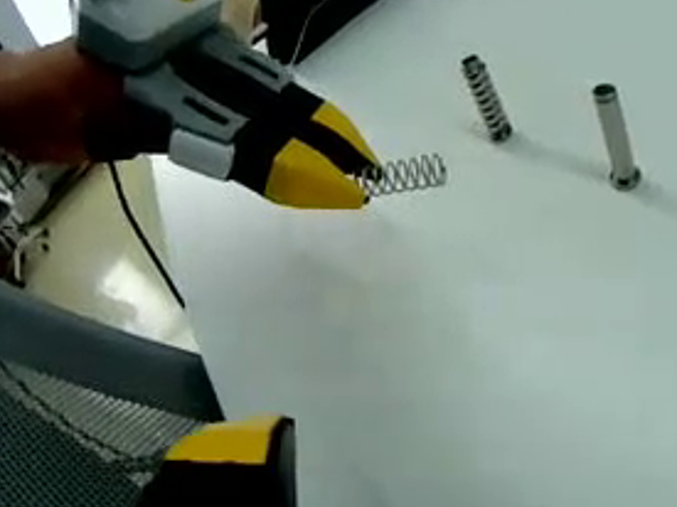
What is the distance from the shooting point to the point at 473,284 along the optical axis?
246mm

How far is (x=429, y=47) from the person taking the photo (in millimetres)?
446

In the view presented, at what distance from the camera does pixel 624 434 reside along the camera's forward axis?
0.528 feet

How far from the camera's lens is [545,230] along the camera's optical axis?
0.793 ft

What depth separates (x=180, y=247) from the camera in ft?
1.457

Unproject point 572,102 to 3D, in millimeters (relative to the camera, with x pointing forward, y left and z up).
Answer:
(292, -145, 96)

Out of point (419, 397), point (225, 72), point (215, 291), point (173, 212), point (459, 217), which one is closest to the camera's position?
point (419, 397)

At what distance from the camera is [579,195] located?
0.794ft

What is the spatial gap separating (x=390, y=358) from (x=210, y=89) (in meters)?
0.163

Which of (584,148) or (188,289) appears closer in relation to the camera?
(584,148)

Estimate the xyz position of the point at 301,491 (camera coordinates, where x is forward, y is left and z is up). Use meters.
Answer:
(0.227, 0.025, -0.110)

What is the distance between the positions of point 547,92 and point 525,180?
0.087m

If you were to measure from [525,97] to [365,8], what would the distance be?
387 mm

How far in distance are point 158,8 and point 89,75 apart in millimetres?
53

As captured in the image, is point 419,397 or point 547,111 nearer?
point 419,397

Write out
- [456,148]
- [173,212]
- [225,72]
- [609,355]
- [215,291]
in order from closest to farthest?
[609,355]
[225,72]
[456,148]
[215,291]
[173,212]

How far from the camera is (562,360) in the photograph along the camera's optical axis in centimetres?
19.5

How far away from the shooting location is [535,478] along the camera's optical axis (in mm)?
172

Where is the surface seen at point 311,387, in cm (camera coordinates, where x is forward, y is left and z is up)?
(26.3, 1.7, -6.8)

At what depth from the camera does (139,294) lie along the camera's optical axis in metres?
2.232

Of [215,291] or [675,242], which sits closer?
[675,242]

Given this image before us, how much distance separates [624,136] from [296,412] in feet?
0.689

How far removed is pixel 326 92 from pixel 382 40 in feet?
0.292
